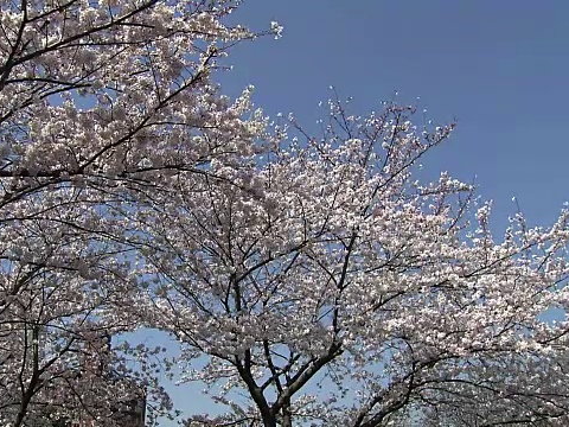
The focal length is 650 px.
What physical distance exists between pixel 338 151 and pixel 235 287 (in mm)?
2680

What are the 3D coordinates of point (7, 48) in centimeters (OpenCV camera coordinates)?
(-222, -132, 519)

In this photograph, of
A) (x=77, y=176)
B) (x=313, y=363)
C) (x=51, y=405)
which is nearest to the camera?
(x=77, y=176)

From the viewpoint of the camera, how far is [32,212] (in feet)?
24.6

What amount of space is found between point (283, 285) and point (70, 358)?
378cm

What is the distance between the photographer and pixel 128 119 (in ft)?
18.9

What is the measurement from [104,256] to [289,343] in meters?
2.48

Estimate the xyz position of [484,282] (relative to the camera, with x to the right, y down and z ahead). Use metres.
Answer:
(2.45, 0.85, 8.08)

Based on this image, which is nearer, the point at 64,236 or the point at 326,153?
the point at 64,236

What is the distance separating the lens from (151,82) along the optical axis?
5.90 metres

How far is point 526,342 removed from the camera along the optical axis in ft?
25.6

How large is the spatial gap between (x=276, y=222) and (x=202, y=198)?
104cm

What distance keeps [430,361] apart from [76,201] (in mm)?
4650

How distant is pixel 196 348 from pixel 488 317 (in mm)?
3991

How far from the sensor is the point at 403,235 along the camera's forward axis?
866cm

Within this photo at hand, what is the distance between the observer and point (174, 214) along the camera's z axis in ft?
25.1

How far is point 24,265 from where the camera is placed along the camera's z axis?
262 inches

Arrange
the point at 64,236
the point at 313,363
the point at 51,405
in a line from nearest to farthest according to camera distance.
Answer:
1. the point at 64,236
2. the point at 313,363
3. the point at 51,405

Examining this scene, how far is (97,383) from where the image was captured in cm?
1062

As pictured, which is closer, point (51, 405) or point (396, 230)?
point (396, 230)

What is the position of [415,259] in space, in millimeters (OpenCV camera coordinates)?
(1720, 600, 8637)

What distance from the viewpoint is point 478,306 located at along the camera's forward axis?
8.26m
